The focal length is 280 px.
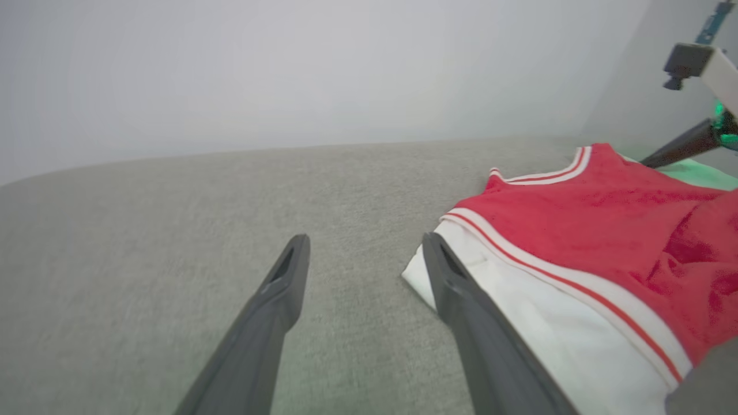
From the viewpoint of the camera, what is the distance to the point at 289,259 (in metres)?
0.09

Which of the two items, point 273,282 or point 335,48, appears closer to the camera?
point 273,282

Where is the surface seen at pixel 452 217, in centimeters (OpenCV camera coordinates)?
(6.9, 1.5, 22.8)

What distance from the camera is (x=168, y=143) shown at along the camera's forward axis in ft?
1.49

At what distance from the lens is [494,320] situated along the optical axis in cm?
6.8

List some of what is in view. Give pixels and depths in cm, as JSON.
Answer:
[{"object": "plain pale grey-white wall", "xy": [289, 70], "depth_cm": 43.1}]

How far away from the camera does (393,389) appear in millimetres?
138

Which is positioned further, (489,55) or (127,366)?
(489,55)

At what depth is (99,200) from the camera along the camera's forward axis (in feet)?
0.78

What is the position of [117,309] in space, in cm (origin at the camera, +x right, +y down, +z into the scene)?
(-14.5, 6.5, 16.0)

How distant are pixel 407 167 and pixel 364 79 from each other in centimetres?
22.6

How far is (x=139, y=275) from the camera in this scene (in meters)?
0.18

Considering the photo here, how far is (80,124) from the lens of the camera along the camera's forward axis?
408mm

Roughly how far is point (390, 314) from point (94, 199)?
0.879 ft

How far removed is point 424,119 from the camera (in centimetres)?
53.6

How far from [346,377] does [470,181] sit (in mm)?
221

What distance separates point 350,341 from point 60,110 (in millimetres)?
537
